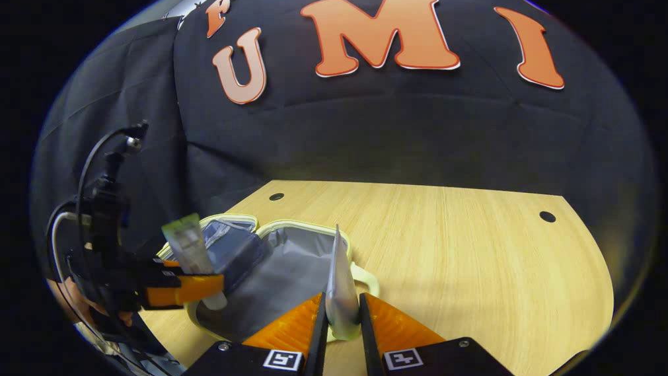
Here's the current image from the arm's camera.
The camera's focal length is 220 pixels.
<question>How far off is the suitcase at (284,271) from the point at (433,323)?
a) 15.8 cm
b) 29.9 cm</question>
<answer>b</answer>
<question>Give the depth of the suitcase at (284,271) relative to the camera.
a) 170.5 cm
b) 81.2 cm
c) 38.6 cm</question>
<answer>c</answer>
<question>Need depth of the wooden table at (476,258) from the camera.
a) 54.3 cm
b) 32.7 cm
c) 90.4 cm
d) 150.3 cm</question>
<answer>b</answer>
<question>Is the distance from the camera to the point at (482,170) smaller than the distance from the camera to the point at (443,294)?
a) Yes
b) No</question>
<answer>b</answer>
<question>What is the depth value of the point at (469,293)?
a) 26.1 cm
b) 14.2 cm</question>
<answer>a</answer>
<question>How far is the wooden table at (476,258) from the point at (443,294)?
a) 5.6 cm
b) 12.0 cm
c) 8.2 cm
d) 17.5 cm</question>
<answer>b</answer>
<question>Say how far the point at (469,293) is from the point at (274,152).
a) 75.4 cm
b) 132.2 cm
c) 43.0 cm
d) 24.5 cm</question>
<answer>a</answer>
